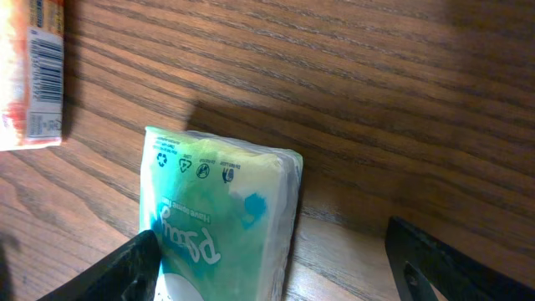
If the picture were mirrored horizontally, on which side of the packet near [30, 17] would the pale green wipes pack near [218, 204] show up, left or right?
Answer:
Left.
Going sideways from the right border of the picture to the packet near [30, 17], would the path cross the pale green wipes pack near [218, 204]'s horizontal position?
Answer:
Yes.
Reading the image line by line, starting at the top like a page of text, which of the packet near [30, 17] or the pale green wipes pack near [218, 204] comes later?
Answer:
The pale green wipes pack.
